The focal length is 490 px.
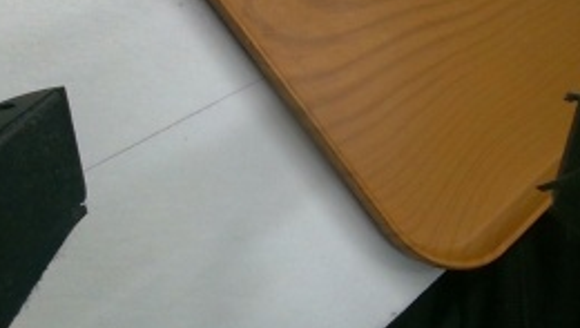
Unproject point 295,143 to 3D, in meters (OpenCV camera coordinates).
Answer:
(0.002, -0.008, 0.198)

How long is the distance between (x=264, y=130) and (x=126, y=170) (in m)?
0.056

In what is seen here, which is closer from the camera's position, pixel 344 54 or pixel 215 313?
pixel 215 313

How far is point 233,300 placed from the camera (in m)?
0.167

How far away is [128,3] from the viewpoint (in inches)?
7.86

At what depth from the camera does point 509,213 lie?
208 millimetres

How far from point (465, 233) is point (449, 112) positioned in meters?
0.056

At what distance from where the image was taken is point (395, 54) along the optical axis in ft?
0.738

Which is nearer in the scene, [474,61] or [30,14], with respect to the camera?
[30,14]

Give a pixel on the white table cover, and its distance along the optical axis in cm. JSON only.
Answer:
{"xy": [148, 253], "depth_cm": 16.5}

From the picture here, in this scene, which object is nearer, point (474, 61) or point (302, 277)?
point (302, 277)

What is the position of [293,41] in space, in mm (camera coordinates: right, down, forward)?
(1, -54, 211)

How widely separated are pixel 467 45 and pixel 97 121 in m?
0.177

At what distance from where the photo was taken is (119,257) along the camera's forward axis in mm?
162

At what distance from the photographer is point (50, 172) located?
0.079m

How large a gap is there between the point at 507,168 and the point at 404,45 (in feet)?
0.241

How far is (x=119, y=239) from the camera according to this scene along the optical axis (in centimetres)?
16.4

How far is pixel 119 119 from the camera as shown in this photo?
18.0 cm
